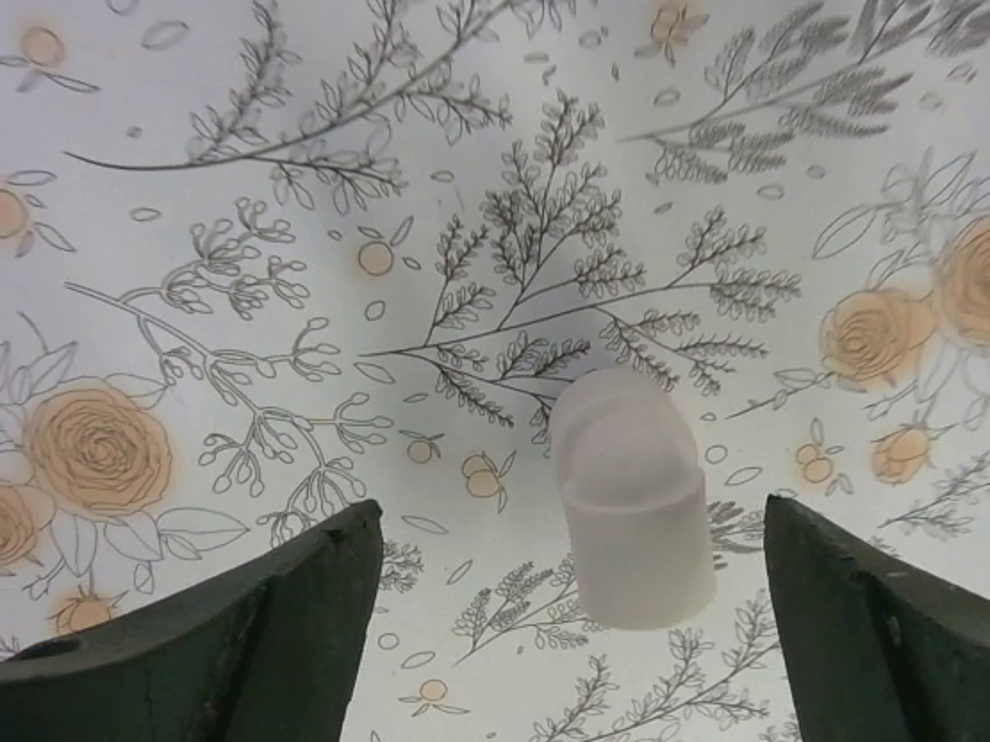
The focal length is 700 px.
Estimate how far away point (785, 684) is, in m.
0.232
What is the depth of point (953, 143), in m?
0.186
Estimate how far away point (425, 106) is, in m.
0.175
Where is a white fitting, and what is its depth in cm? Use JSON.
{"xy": [625, 450], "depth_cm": 15.6}
